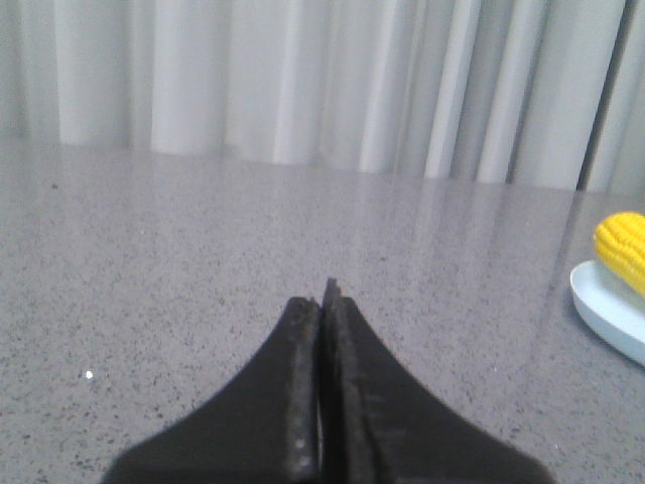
**I'd like the distance from the camera to pixel [129, 295]. (Unit: meters)**
Around 0.329 m.

**I'd like the distance from the camera to pixel [23, 20]. (Unit: meters)**
Around 0.690 m.

**I'd like the distance from the camera to pixel [620, 459]. (Unit: meters)**
Around 0.234 m.

**I'd like the distance from the camera to pixel [23, 132]. (Unit: meters)**
Around 0.738 m.

**I'd like the distance from the camera to pixel [320, 421]. (Unit: meters)**
Around 0.094 m.

**I'd like the distance from the camera to pixel [320, 437]. (Unit: meters)**
Around 0.090 m.

